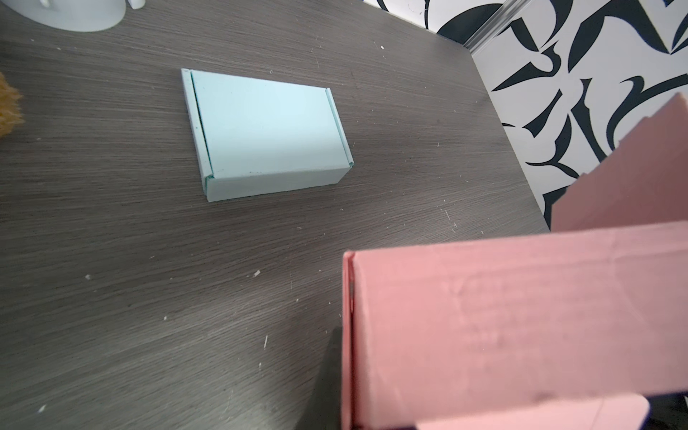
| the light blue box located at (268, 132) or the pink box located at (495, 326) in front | the pink box |
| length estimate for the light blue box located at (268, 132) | 0.155 meters |
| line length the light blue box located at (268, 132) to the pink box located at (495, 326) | 0.236 meters |
